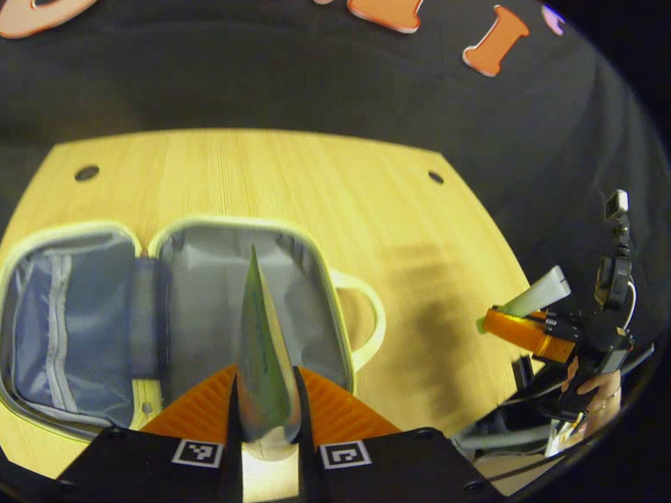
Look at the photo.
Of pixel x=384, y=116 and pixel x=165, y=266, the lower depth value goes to pixel x=165, y=266.
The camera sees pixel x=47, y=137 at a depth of 30 centimetres.
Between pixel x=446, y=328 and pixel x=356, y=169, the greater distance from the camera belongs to pixel x=356, y=169.
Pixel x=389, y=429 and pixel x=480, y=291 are 56 centimetres apart.
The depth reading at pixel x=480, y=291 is 55 centimetres.
